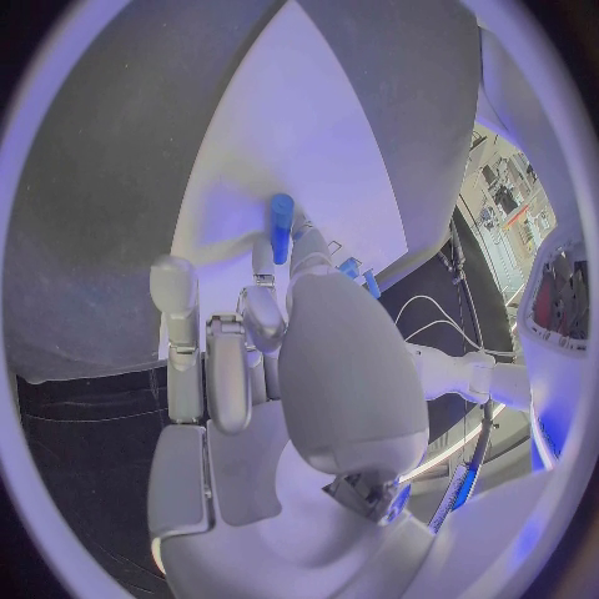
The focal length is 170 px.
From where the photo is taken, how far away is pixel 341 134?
7.6cm

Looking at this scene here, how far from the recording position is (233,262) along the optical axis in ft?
0.445

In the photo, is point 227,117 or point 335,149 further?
point 335,149

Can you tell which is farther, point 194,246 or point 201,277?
point 201,277

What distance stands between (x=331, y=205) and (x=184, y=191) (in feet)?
0.342

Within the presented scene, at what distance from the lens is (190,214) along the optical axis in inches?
3.25

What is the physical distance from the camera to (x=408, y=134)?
0.085 meters

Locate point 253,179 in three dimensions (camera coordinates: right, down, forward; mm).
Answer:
(-22, -53, 83)

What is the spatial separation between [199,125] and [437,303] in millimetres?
834

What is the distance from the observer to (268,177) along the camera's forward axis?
86 millimetres

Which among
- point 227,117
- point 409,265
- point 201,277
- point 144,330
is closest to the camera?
point 227,117

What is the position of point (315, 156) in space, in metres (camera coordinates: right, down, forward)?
(0.013, -0.067, 0.085)

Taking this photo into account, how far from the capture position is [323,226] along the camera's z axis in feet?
0.465

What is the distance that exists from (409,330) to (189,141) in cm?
82.1

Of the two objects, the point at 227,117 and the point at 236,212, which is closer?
the point at 227,117

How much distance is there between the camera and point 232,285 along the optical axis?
0.536 feet

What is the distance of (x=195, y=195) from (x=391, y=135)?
131mm

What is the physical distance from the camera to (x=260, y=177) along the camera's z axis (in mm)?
84

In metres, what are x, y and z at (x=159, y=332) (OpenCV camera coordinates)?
(-0.182, 0.037, 0.183)

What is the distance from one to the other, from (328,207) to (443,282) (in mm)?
749

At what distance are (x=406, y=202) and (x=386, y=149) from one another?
0.094 m

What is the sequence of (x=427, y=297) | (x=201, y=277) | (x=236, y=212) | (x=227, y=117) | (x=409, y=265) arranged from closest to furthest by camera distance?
(x=227, y=117) < (x=236, y=212) < (x=201, y=277) < (x=409, y=265) < (x=427, y=297)

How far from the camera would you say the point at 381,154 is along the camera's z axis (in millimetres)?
96
